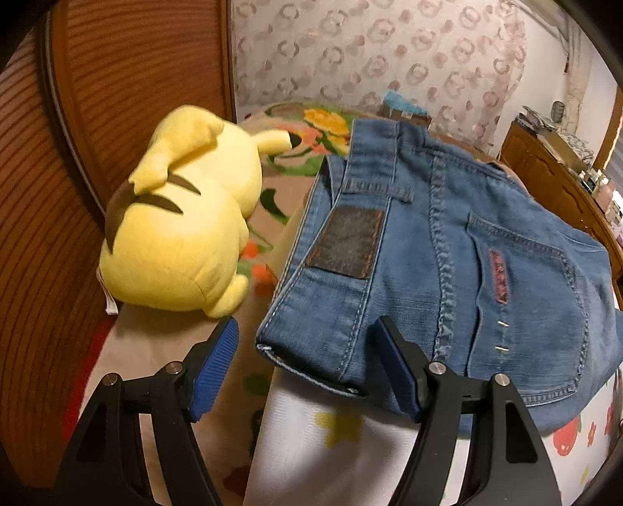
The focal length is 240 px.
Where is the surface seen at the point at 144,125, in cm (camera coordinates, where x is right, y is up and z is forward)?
(-37.5, 31.7, 40.2)

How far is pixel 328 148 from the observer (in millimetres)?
756

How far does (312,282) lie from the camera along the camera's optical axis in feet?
0.40

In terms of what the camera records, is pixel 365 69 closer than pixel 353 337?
No

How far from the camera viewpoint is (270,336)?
0.319 feet

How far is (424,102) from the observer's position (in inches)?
53.07

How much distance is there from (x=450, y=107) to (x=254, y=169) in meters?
1.79

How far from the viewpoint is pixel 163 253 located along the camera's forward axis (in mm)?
237

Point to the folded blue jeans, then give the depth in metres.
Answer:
(448, 249), 0.152 metres

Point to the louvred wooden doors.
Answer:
(97,97)

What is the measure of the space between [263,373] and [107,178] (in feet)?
1.54

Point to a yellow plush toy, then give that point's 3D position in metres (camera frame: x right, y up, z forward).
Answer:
(175, 234), at (-0.149, 0.032, 0.248)

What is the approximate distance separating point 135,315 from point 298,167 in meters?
0.55

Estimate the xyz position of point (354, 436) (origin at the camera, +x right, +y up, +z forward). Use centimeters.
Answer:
(2.4, -8.7, 9.6)

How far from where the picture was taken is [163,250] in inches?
9.33

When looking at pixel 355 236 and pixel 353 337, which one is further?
pixel 355 236

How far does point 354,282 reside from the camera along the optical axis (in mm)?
126

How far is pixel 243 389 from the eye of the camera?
0.30 m

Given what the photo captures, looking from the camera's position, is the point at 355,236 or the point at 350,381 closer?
the point at 350,381

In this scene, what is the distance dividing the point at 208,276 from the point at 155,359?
0.604 ft
